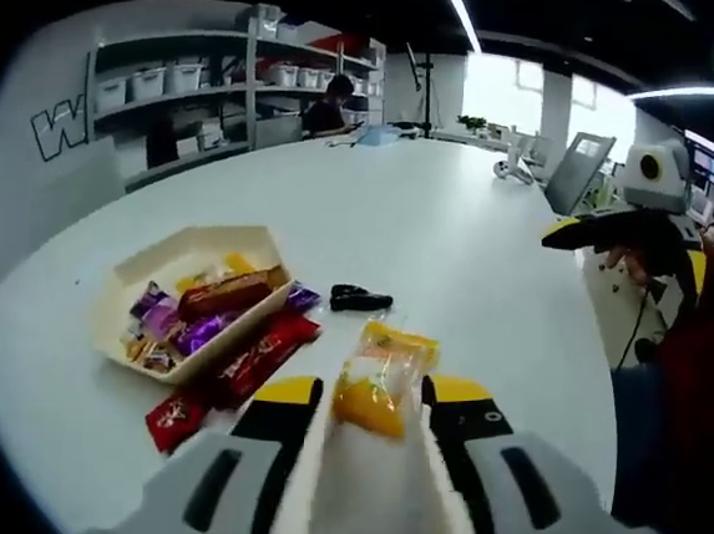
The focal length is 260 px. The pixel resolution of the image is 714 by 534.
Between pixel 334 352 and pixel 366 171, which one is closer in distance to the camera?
pixel 334 352

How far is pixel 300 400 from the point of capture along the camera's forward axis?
0.282 feet

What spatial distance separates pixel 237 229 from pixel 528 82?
5.850 meters

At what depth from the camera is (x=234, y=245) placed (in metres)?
0.268

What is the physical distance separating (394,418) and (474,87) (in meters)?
5.827

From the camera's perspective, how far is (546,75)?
3.041 metres

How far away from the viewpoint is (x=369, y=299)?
0.675ft

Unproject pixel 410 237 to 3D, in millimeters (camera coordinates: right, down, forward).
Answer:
(66, -37, 320)

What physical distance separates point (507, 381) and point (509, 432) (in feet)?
0.369

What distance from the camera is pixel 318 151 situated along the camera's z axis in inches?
37.60

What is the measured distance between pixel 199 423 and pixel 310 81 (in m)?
3.265

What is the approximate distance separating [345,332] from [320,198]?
31.3 cm

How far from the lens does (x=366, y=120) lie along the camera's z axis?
12.892 ft

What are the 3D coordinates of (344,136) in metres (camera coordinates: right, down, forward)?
(-0.086, -0.833, 1.531)

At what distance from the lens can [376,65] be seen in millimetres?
3467

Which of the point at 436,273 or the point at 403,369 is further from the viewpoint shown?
the point at 436,273

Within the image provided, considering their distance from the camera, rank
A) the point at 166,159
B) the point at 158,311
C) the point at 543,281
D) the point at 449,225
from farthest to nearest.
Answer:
the point at 166,159 > the point at 449,225 > the point at 543,281 > the point at 158,311

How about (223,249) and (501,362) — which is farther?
(223,249)

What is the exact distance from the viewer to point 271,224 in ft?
1.156

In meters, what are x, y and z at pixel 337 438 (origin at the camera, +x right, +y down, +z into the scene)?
(-0.012, 0.093, 0.121)

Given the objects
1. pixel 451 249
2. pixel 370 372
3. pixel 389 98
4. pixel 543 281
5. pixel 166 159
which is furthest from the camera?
pixel 389 98

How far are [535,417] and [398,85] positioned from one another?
18.427 feet

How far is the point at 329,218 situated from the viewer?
370mm
